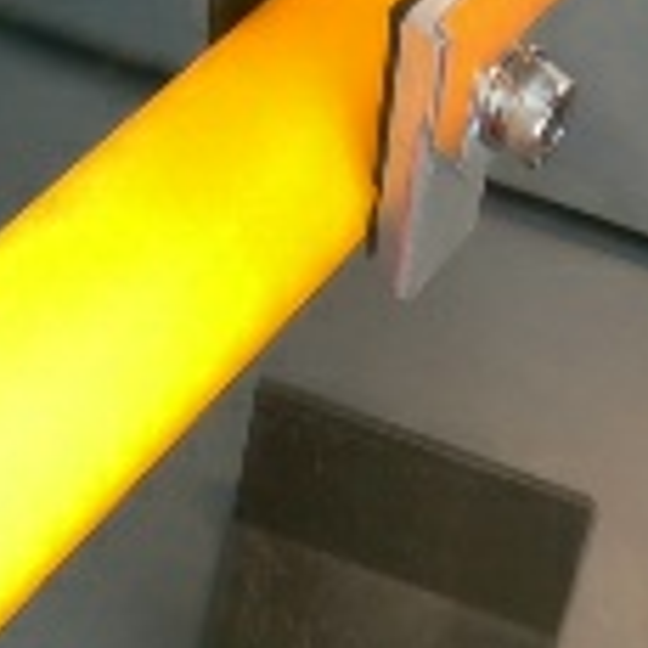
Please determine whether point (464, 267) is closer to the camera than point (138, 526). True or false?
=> False
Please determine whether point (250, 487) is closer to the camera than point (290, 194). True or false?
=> False
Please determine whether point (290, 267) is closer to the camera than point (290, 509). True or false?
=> True
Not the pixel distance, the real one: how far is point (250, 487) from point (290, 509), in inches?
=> 0.6 inches
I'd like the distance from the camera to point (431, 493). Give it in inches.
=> 12.1 inches
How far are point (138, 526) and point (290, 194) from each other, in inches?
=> 8.2 inches
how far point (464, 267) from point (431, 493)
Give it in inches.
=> 4.0 inches
